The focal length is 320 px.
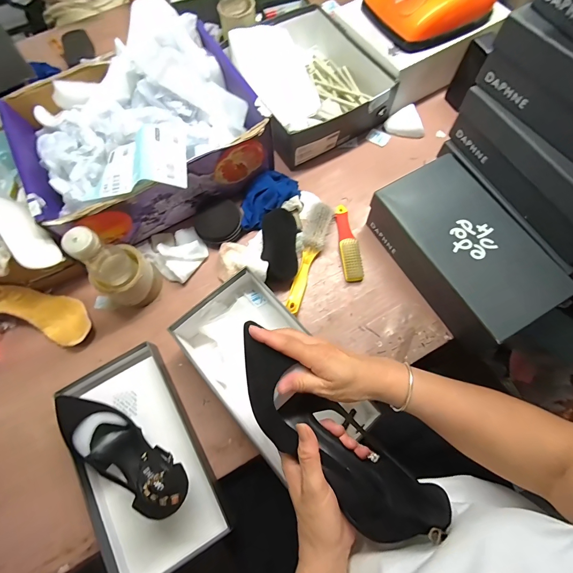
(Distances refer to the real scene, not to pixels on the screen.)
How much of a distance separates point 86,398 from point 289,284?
0.379 meters

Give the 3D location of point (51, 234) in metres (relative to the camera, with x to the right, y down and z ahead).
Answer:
(-0.371, -0.082, 0.502)

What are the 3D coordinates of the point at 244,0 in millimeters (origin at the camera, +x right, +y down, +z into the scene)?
(-96, -653, 728)

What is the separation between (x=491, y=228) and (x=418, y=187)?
0.131 meters

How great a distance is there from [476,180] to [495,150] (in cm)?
5.4

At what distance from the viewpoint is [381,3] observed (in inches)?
24.19

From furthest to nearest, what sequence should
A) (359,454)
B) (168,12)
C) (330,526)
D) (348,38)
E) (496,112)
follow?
1. (348,38)
2. (168,12)
3. (496,112)
4. (359,454)
5. (330,526)

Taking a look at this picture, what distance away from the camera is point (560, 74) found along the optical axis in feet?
1.289

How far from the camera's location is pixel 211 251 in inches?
24.26

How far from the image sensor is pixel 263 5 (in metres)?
0.812

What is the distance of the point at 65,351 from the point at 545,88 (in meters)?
0.826

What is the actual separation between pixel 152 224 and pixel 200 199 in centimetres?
9.9

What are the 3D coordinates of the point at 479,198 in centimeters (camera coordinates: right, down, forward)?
(31.8, -14.4, 52.5)

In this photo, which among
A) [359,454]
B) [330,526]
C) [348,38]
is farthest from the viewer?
[348,38]

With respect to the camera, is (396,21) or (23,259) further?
(396,21)

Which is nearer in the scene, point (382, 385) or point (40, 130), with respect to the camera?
point (382, 385)

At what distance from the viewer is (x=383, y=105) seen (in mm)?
644

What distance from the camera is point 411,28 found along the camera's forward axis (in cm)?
59.4

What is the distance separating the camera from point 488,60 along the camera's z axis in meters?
0.452

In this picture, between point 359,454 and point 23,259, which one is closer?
point 359,454

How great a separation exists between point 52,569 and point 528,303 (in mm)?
778

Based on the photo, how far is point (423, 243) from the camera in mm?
497

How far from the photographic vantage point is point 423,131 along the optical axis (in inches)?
26.74
